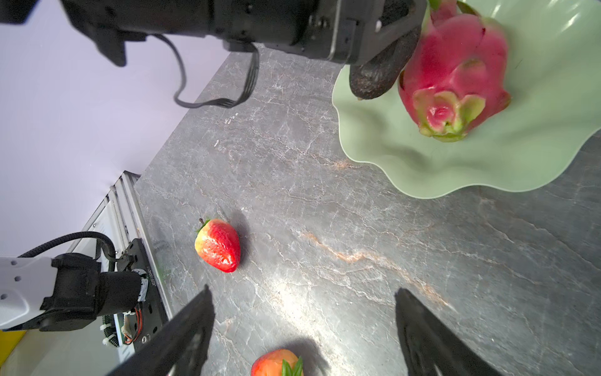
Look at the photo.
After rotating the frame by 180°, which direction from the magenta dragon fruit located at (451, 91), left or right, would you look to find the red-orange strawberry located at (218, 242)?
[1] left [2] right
2
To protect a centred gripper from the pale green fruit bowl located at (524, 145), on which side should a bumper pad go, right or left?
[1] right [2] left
1
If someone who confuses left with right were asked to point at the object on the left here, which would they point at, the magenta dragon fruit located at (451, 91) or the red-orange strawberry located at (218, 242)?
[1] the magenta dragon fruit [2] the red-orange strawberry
1
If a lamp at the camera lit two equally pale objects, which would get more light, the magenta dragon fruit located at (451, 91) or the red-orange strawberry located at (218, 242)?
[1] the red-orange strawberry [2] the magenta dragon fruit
2
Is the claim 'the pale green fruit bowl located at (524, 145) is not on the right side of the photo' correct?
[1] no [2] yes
1
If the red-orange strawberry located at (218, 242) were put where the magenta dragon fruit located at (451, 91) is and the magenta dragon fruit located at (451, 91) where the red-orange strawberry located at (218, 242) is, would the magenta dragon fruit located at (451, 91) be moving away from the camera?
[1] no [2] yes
2
